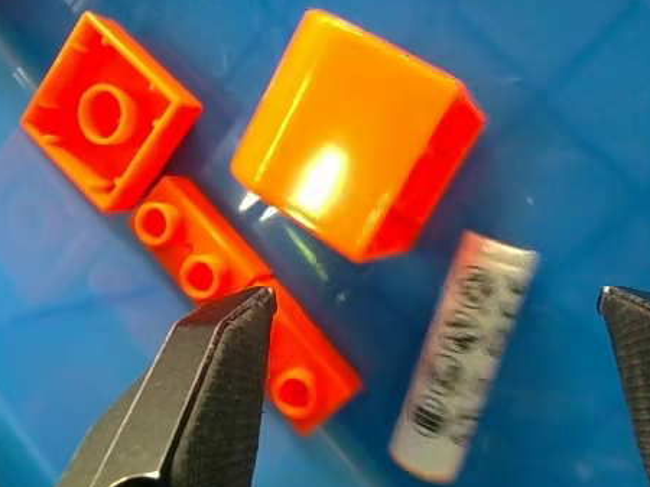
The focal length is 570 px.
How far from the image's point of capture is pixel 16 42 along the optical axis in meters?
0.164

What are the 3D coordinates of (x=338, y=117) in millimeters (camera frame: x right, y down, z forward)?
(2, -22, 100)

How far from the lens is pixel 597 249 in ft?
0.382

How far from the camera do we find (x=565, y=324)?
11.9cm

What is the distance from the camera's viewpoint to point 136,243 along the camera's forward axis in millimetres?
147

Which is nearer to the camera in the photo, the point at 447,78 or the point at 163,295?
the point at 447,78

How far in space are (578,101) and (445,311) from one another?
2.04 inches

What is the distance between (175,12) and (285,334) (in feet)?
0.284

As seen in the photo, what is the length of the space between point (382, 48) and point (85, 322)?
9.1 cm

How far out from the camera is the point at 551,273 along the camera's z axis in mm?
120

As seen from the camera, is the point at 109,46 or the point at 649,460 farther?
the point at 109,46

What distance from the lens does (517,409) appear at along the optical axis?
0.123 m

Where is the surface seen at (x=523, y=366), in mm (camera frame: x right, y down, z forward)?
(43, 27, 122)

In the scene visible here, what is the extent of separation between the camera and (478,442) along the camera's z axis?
12.6cm

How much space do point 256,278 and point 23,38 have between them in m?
0.098

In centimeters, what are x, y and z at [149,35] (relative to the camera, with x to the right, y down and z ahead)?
(-4.5, -5.4, 15.1)

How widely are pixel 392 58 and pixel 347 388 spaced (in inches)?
2.78

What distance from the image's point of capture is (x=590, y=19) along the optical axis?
115 millimetres

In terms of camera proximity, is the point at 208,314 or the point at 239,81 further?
the point at 239,81

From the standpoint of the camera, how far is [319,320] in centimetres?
13.9

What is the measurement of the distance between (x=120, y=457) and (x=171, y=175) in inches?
3.89
